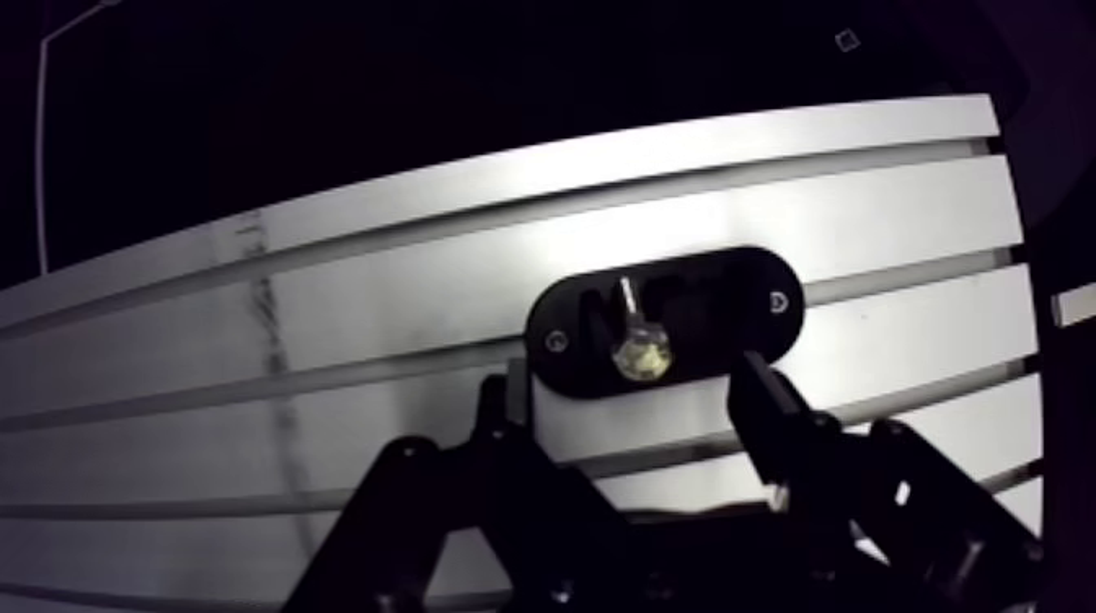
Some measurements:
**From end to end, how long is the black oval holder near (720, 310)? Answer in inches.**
4

